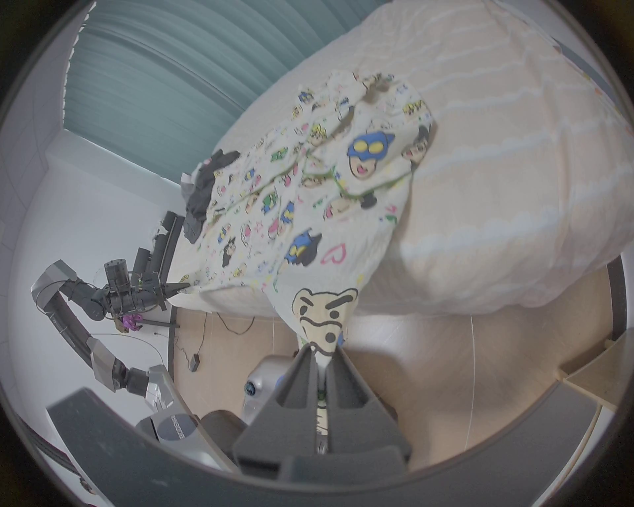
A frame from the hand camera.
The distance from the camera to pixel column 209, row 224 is 47.2 cm.
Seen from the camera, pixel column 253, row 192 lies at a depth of 34.8 cm.
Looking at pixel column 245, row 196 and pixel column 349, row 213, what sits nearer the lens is pixel column 349, row 213.
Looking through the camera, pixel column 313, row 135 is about 25.5 cm away.
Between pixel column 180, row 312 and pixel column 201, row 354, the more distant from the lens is pixel column 180, row 312.
